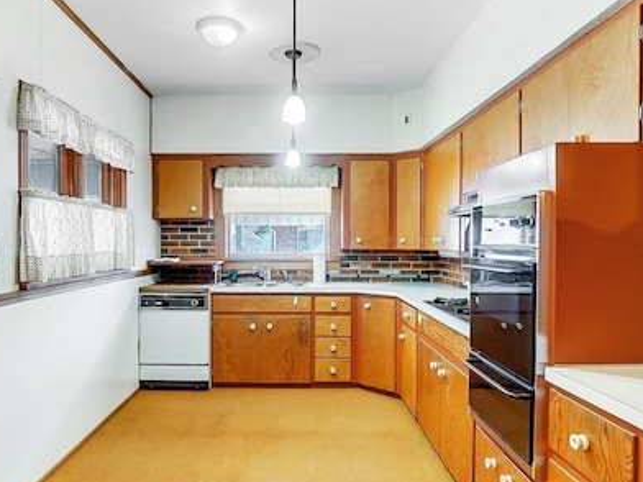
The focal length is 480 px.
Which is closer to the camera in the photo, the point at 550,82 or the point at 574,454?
the point at 574,454

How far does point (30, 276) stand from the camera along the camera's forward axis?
2.18 meters

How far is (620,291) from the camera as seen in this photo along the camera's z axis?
1.55 meters

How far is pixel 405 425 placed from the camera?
321cm

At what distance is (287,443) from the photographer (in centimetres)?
288

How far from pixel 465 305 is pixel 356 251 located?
1.80 metres

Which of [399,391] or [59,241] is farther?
[399,391]

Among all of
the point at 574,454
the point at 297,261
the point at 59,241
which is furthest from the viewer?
the point at 297,261

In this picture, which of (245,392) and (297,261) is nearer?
(245,392)

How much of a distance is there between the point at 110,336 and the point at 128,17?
2.07 meters

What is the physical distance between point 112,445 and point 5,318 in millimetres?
1194

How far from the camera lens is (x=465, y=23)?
3054mm

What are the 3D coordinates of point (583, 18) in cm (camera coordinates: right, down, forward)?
(95, -81, 188)

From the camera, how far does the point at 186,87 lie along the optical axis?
4127 mm

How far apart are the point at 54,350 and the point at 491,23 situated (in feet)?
9.61

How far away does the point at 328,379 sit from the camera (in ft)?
13.1

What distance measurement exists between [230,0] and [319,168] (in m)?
1.94

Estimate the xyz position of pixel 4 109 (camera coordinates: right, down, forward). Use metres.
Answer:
(-1.40, -0.58, 2.07)

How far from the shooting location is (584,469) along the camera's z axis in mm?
1343

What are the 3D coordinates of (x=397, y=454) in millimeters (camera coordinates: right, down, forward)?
(432, 1235, 2755)

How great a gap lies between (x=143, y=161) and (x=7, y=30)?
2011mm

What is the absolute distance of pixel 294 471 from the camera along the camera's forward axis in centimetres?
253

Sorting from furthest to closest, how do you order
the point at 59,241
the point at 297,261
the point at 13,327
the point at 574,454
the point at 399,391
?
1. the point at 297,261
2. the point at 399,391
3. the point at 59,241
4. the point at 13,327
5. the point at 574,454
